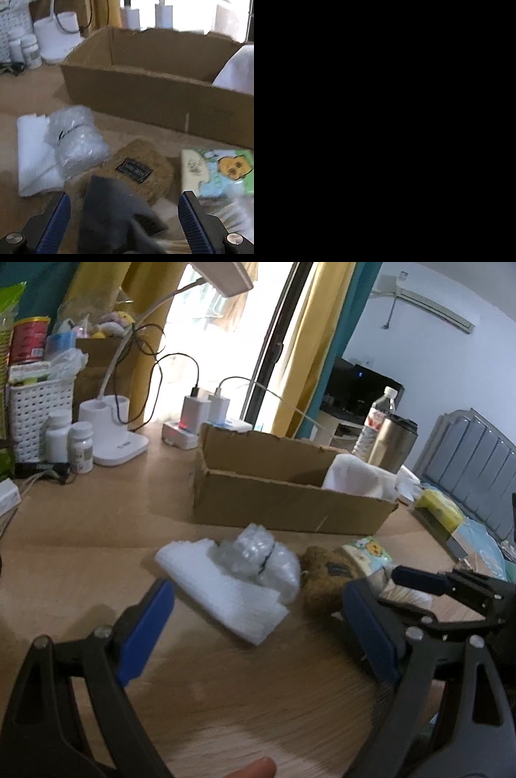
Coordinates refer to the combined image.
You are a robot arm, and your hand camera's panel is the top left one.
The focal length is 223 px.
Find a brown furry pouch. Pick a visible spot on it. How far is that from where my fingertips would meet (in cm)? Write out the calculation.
Where the fingertips would meet: at (125, 197), depth: about 12.9 cm
Brown furry pouch: at (142, 171), depth: about 16.2 cm
Ahead = object depth - fingertip depth = 16.2 - 12.9 = 3.3 cm
Right of the fingertips: about 1.2 cm
Down from the fingertips: about -1.1 cm
Distance = sqrt(ahead^2 + right^2 + down^2) = sqrt(3.3^2 + 1.2^2 + (-1.1)^2) = 3.7 cm
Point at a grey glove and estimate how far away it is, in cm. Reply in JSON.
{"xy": [123, 243], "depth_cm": 12.1}
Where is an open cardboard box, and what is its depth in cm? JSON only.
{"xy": [163, 103], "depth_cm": 20.7}
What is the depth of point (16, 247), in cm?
6.7
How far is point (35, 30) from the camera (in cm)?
36.8
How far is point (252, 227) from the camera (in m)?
0.120
